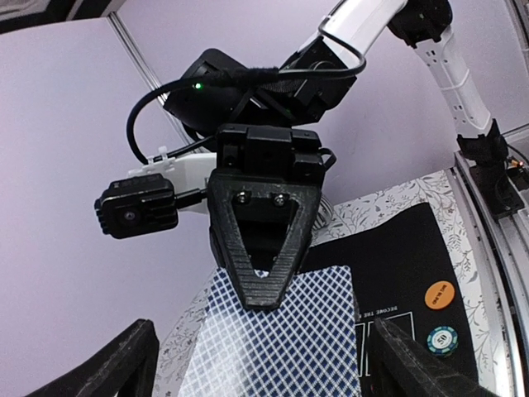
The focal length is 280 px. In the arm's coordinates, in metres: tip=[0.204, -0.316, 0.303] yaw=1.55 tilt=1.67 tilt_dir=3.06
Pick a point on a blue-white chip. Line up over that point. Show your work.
Blue-white chip: at (443, 339)
Going straight down, the gripper lands at: (272, 347)
Error right in the image ≈ 0.107 m
Error up in the image ≈ 0.126 m
Image right, in the arm's axes = (cos(yaw), sin(yaw)) = (cos(1.55), sin(1.55)) = (0.021, 1.000)
Image up, in the arm's axes = (-sin(yaw), cos(yaw)) = (-1.000, 0.021)
Move = error right · image right + error up · image up = 0.107 · (0.021, 1.000) + 0.126 · (-1.000, 0.021) = (-0.124, 0.110) m
Target = tip + move = (0.204, -0.316) + (-0.124, 0.110) = (0.080, -0.206) m
Distance to move = √((-0.124)² + 0.110²) = 0.166 m
Already lined up (within 0.02 m)? 0.166 ≥ 0.02, so no
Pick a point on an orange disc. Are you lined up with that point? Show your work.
Orange disc: at (440, 295)
Going straight down, the gripper lands at: (272, 347)
Error right in the image ≈ 0.142 m
Error up in the image ≈ 0.204 m
Image right, in the arm's axes = (cos(yaw), sin(yaw)) = (cos(1.55), sin(1.55)) = (0.021, 1.000)
Image up, in the arm's axes = (-sin(yaw), cos(yaw)) = (-1.000, 0.021)
Move = error right · image right + error up · image up = 0.142 · (0.021, 1.000) + 0.204 · (-1.000, 0.021) = (-0.201, 0.146) m
Target = tip + move = (0.204, -0.316) + (-0.201, 0.146) = (0.003, -0.170) m
Distance to move = √((-0.201)² + 0.146²) = 0.248 m
Lined up (within 0.02 m)? 0.248 ≥ 0.02, so no
